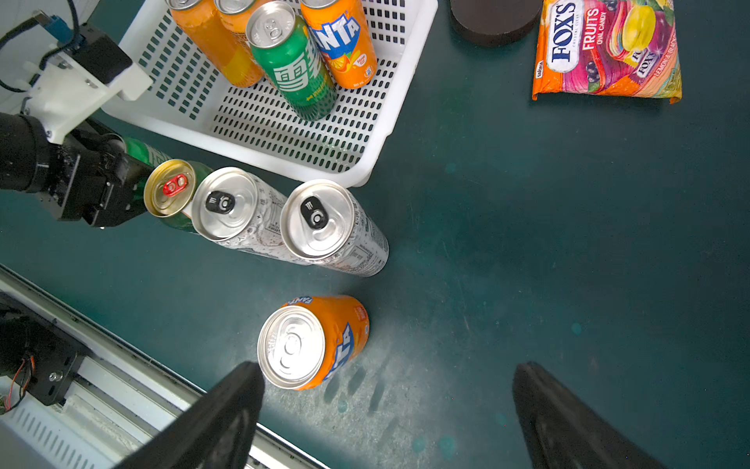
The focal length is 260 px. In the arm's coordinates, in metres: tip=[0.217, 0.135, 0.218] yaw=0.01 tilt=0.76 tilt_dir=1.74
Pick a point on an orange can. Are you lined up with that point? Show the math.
Orange can: at (316, 331)
Where the gripper would land if lowered vertically: (411, 335)
Offset right in the image ≈ -0.064 m
Offset up in the image ≈ 0.010 m
Image right, in the arm's axes = (cos(yaw), sin(yaw)) = (cos(0.01), sin(0.01)) = (1.000, 0.010)
Image up, in the arm's axes = (-sin(yaw), cos(yaw)) = (-0.010, 1.000)
Move = offset right × image right + offset up × image up = -0.064 × (1.000, 0.010) + 0.010 × (-0.010, 1.000) = (-0.064, 0.009) m
Goal = tip + move = (0.217, 0.135) + (-0.064, 0.009) = (0.153, 0.144) m
Length of the move = √((-0.064)² + 0.009²) = 0.065 m
Lined up (within 0.02 m)? 0.065 ≥ 0.02, so no
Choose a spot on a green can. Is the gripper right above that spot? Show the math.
Green can: at (282, 44)
Where the gripper would land if lowered vertically: (411, 335)
Offset right in the image ≈ -0.116 m
Offset up in the image ≈ 0.261 m
Image right, in the arm's axes = (cos(yaw), sin(yaw)) = (cos(0.01), sin(0.01)) = (1.000, 0.010)
Image up, in the arm's axes = (-sin(yaw), cos(yaw)) = (-0.010, 1.000)
Move = offset right × image right + offset up × image up = -0.116 × (1.000, 0.010) + 0.261 × (-0.010, 1.000) = (-0.119, 0.260) m
Goal = tip + move = (0.217, 0.135) + (-0.119, 0.260) = (0.098, 0.395) m
Length of the move = √((-0.119)² + 0.260²) = 0.286 m
Lined up (within 0.02 m)? 0.286 ≥ 0.02, so no
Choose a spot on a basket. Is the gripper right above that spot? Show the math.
Basket: at (243, 124)
Where the gripper would land if lowered vertically: (411, 335)
Offset right in the image ≈ -0.244 m
Offset up in the image ≈ 0.273 m
Image right, in the arm's axes = (cos(yaw), sin(yaw)) = (cos(0.01), sin(0.01)) = (1.000, 0.010)
Image up, in the arm's axes = (-sin(yaw), cos(yaw)) = (-0.010, 1.000)
Move = offset right × image right + offset up × image up = -0.244 × (1.000, 0.010) + 0.273 × (-0.010, 1.000) = (-0.247, 0.271) m
Goal = tip + move = (0.217, 0.135) + (-0.247, 0.271) = (-0.030, 0.406) m
Length of the move = √((-0.247)² + 0.271²) = 0.367 m
Lined up (within 0.02 m)? 0.367 ≥ 0.02, so no
